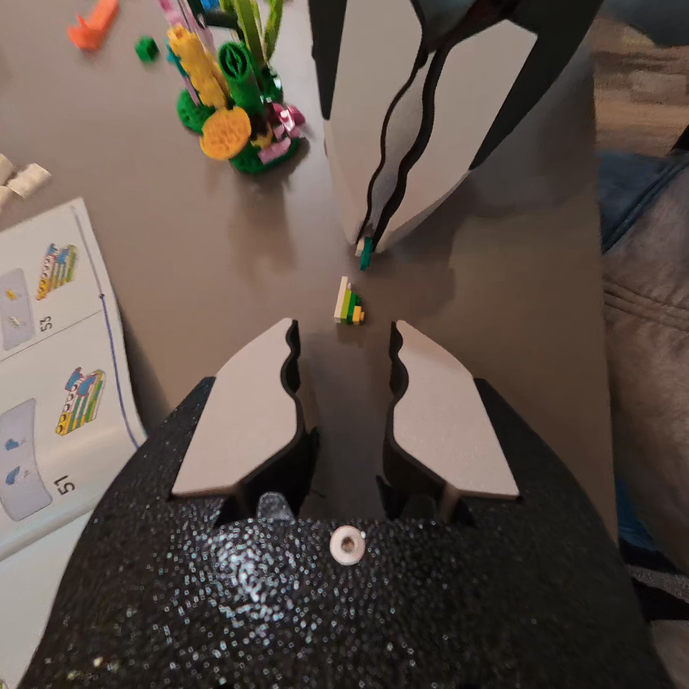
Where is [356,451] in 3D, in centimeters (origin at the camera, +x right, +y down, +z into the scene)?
(0.5, 5.0, 13.4)

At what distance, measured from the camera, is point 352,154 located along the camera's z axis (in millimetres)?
119

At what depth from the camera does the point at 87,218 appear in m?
0.189

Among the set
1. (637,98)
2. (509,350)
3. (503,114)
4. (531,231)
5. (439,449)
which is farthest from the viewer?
(637,98)

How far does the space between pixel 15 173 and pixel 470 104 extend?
30.1 cm

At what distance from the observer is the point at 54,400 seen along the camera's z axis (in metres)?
0.142

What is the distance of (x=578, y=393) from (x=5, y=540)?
0.265m

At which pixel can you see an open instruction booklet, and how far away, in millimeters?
(48, 335), 161 millimeters

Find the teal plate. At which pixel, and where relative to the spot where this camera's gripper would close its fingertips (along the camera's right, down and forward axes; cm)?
(366, 253), offset (1.1, -3.8, 0.7)

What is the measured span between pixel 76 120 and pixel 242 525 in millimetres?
323

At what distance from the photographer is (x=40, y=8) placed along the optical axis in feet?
0.899

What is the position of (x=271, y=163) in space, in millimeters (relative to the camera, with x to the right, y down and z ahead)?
(-47, -118, 188)

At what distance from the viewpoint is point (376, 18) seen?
9.3 centimetres

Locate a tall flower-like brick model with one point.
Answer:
[231, 93]

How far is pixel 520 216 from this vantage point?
0.169 meters

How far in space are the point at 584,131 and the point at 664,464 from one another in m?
0.202

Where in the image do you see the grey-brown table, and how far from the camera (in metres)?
[223,261], 0.172 metres

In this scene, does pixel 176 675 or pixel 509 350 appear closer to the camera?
pixel 176 675

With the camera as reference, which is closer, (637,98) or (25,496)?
(25,496)

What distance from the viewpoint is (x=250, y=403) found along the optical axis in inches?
3.24

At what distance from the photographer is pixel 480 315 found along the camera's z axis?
0.151 metres
